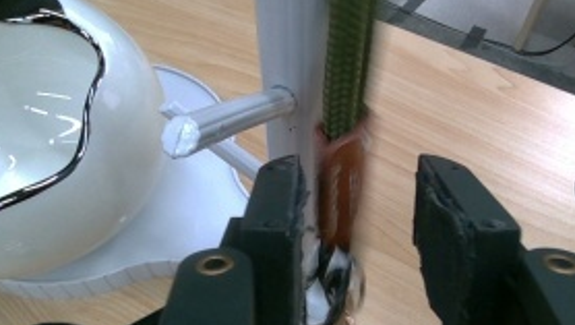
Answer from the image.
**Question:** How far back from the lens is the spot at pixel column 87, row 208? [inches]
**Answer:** 7.1 inches.

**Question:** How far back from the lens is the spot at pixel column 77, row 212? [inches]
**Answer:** 7.0 inches.

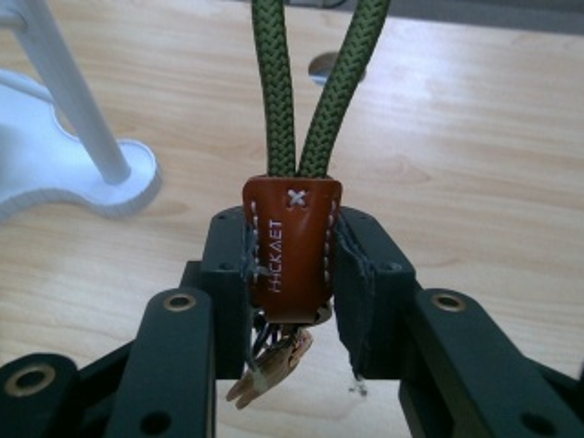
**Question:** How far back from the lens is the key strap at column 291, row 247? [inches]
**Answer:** 3.4 inches.

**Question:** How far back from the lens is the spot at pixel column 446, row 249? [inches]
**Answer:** 10.2 inches.

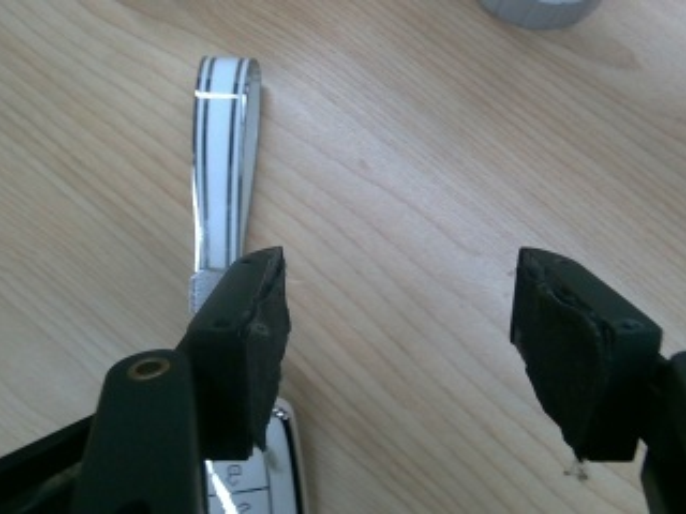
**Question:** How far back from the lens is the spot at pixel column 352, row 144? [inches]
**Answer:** 6.6 inches.

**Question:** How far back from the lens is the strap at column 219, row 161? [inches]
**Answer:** 5.8 inches.

